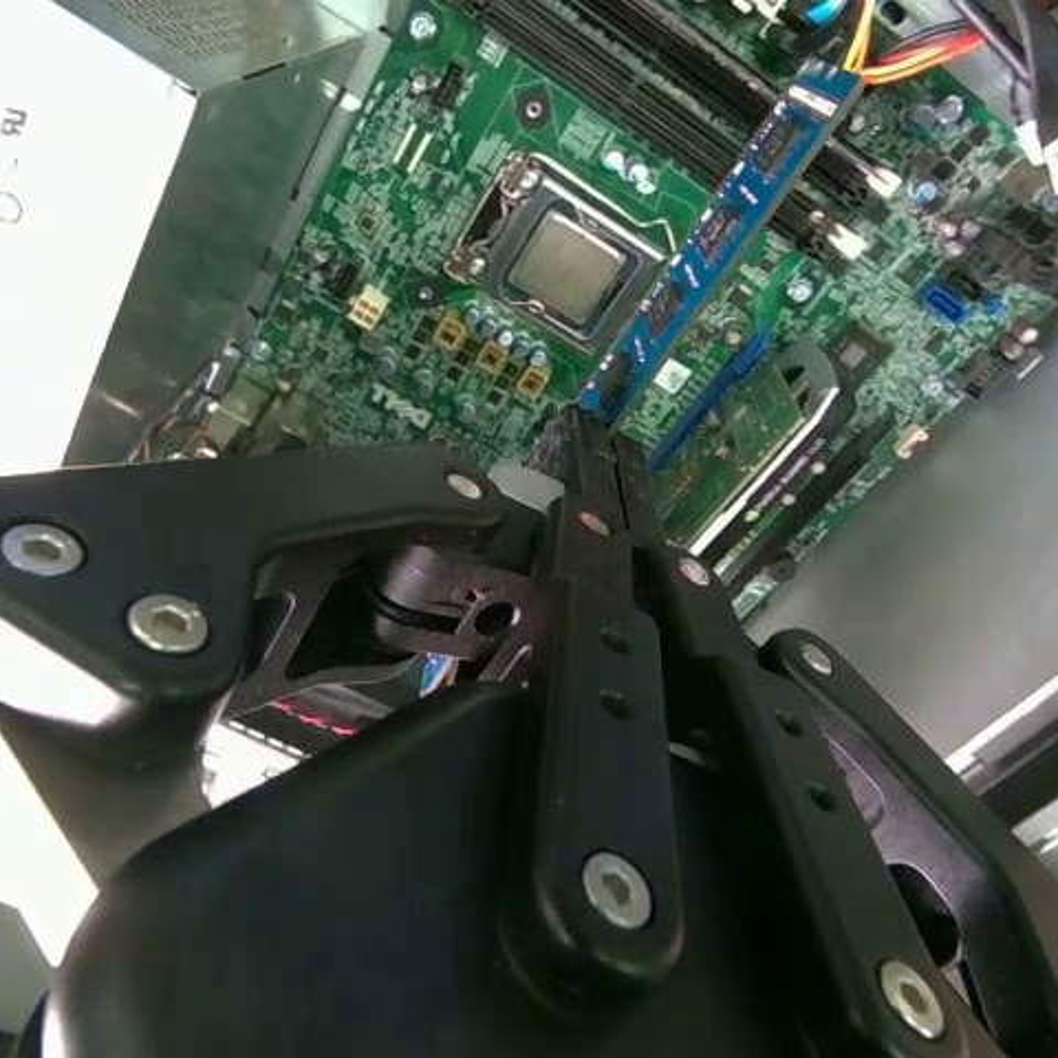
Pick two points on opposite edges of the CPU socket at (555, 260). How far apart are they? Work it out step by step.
Actual size ≈ 4.8 cm
Endpoints: (525, 312), (596, 192)
Size in the image = √((596 - 525)² + (312 - 192)²) = 139 px
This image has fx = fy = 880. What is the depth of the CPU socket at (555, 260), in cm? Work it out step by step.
Depth = focal length · actual size / size in the image = 880 · 4.8 / 139 = 30.4 cm
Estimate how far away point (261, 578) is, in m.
0.09
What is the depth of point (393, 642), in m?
0.11
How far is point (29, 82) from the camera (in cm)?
16.2
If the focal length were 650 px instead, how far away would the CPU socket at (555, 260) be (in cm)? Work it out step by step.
Depth = focal length · actual size / size in the image = 650 · 4.8 / 139 = 22.4 cm
